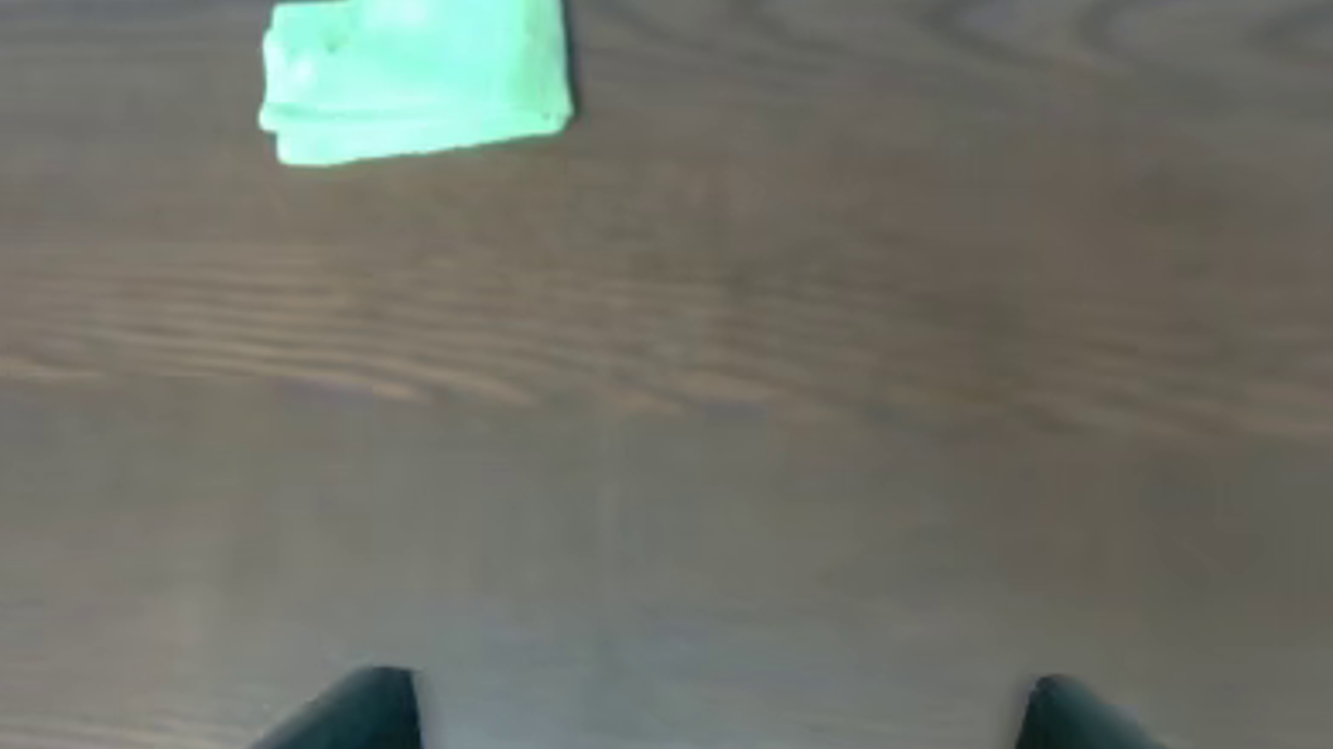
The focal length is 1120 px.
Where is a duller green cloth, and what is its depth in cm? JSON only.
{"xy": [415, 66], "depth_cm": 59.8}
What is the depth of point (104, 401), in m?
0.57
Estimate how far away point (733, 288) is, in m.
0.59
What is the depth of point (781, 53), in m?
0.65
